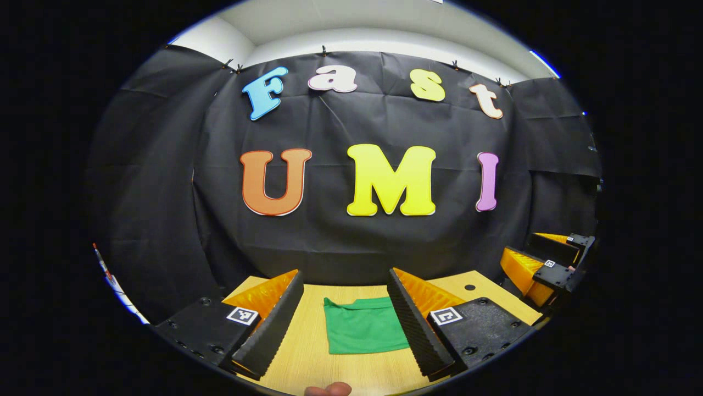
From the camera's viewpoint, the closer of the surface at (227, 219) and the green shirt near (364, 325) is the green shirt near (364, 325).
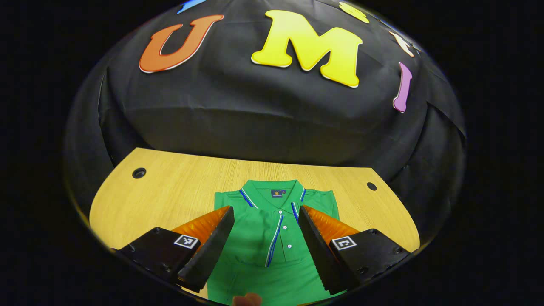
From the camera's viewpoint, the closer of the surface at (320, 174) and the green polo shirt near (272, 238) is the green polo shirt near (272, 238).
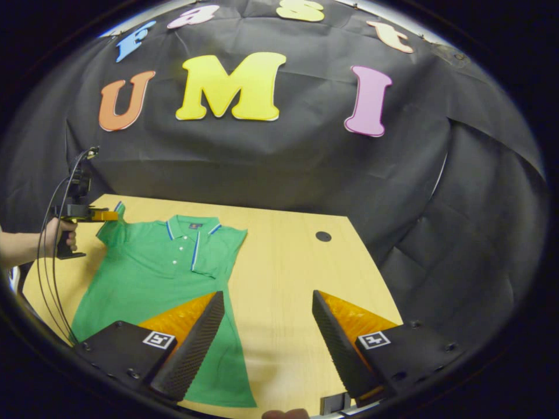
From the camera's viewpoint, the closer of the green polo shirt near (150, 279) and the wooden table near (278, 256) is the green polo shirt.
